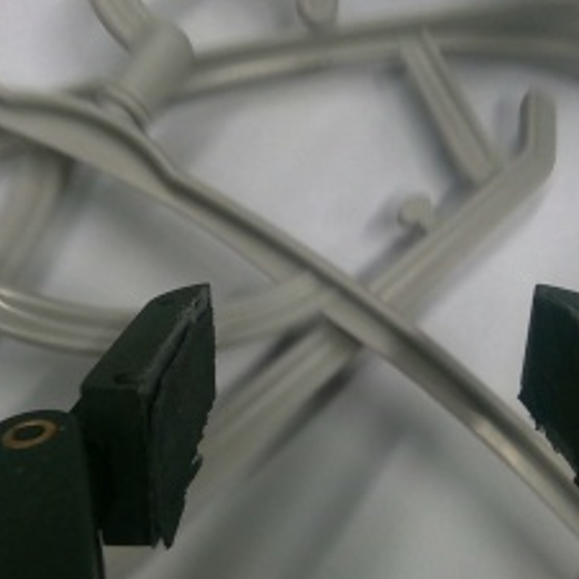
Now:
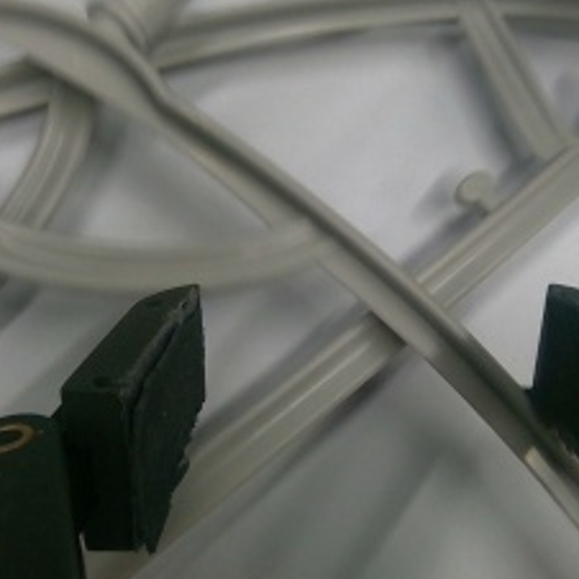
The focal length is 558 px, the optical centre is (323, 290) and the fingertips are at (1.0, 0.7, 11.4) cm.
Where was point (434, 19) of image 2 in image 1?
[378, 54]
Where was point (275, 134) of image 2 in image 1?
[234, 167]
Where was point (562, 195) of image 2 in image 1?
[495, 214]
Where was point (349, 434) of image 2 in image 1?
[317, 426]
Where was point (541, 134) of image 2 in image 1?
[476, 158]
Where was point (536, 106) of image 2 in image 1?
[471, 132]
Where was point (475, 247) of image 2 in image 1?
[415, 263]
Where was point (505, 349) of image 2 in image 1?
[462, 348]
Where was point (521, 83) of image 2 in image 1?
[457, 112]
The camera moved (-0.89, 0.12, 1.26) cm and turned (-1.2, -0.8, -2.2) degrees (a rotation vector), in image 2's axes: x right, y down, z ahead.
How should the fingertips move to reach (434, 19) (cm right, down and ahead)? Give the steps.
Match in image 1: (378, 54)
Lens distortion: small
With the camera's turn undone = (378, 54) rotated by (1.2, 0.8, 2.2) degrees = (396, 42)
Disparity in x = 396 - 434 = -38 px
Pixels from centre = 396 - 323 = 73 px
Depth = (focal length * move right - pixels from centre * move ahead) / disparity = (558 * (-0.89) - 73 * 1.26) / (-38) = (-496.62 - 91.98) / (-38) = -588.6 / (-38) = 15.5 cm
Right of the camera = (x - centre x) * depth / focal length = (434 - 323) * 15.5 / 558 = 3.1 cm
Down from the camera = (y - centre y) * depth / focal length = (19 - 290) * 15.5 / 558 = -7.5 cm
Offset = (right, down, depth) - fingertips = (3.1, -7.5, 15.5) - (1.0, 0.7, 11.4) = (2.1, -8.2, 4.1) cm
Between the fingers? no
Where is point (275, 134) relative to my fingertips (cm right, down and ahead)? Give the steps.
Match in image 1: (234, 167)
Lens distortion: small
With the camera's turn undone = (234, 167) rotated by (1.2, 0.8, 2.2) degrees = (247, 152)
Disparity in x = 247 - 275 = -28 px
Pixels from centre = 247 - 323 = -76 px
Depth = (focal length * move right - pixels from centre * move ahead) / disparity = (558 * (-0.89) - (-76) * 1.26) / (-28) = (-496.62 - (-95.76)) / (-28) = -400.86 / (-28) = 14.3 cm
Right of the camera = (x - centre x) * depth / focal length = (275 - 323) * 14.3 / 558 = -1.2 cm
Down from the camera = (y - centre y) * depth / focal length = (134 - 290) * 14.3 / 558 = -4.0 cm
Offset = (right, down, depth) - fingertips = (-1.2, -4.0, 14.3) - (1.0, 0.7, 11.4) = (-2.2, -4.7, 2.9) cm
Between the fingers? no
